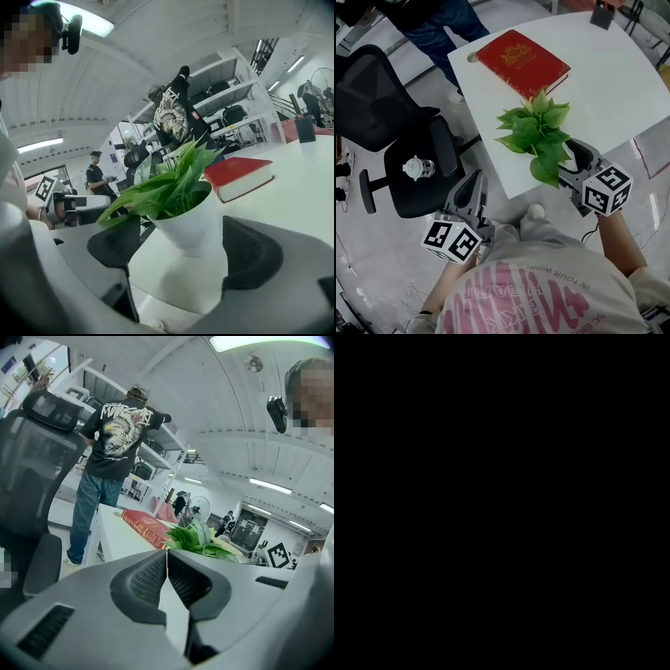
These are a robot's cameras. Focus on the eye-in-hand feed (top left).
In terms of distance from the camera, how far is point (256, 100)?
963mm

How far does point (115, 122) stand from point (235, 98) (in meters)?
3.33

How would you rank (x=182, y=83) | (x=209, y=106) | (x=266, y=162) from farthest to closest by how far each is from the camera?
(x=209, y=106), (x=182, y=83), (x=266, y=162)

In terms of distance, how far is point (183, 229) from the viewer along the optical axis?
109 mm

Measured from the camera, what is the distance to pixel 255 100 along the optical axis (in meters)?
0.98

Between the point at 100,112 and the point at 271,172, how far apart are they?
3330mm

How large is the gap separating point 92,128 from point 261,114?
393.8 centimetres

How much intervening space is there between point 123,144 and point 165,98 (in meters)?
5.52

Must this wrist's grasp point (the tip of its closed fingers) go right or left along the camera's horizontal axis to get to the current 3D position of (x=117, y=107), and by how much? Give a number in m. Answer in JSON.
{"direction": "left", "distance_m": 1.433}

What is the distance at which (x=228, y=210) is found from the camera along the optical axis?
7.48 inches

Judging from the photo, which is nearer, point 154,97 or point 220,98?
point 154,97

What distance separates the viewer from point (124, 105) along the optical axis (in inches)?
96.85

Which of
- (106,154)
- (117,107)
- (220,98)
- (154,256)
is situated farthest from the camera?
(106,154)

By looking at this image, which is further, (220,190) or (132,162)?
(132,162)

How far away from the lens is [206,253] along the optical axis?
0.11 metres

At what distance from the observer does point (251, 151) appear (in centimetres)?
114.8

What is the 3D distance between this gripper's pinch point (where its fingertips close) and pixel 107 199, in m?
0.15

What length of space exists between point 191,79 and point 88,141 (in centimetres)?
387.0

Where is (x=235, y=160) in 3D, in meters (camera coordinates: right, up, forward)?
(0.304, 0.032, 0.380)

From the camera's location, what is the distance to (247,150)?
4.261ft

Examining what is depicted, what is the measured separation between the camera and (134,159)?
2.962 ft

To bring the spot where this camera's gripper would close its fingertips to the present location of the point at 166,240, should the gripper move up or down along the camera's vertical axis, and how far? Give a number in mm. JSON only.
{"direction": "down", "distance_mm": 115}

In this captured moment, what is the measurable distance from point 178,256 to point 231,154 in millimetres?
1809

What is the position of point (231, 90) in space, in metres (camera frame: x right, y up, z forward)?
(0.734, 0.927, 0.846)

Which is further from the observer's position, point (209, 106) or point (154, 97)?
point (209, 106)

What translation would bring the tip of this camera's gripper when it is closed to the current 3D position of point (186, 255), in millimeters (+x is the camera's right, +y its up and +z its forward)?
(21, -96, 25)

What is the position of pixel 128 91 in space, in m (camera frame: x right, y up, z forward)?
(-0.989, 1.849, 2.058)
